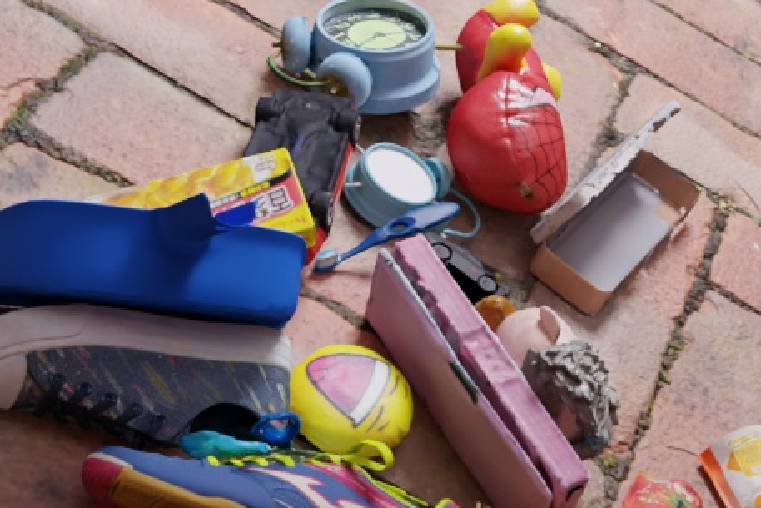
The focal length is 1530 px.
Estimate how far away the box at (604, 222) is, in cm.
132.3
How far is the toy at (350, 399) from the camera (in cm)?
107.5
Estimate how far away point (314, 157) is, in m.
1.153
